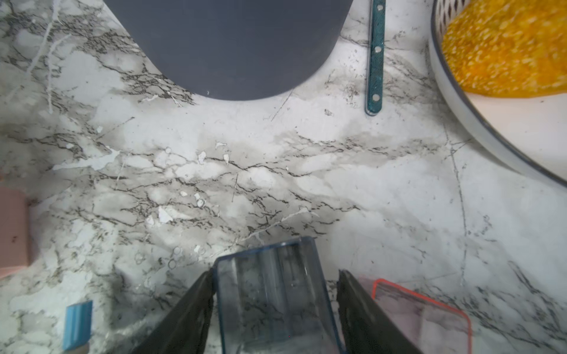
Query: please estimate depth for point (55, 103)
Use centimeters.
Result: Roughly 16.6 cm.
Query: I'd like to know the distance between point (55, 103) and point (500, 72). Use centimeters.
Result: That's roughly 32.0 cm.
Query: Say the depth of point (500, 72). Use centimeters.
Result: The depth is 11.5 cm.
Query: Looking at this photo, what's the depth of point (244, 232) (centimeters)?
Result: Looks like 13.8 cm.
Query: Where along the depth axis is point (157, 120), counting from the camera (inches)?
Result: I'd say 6.4 in.
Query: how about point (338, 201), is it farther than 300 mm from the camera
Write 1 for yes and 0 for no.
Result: 0
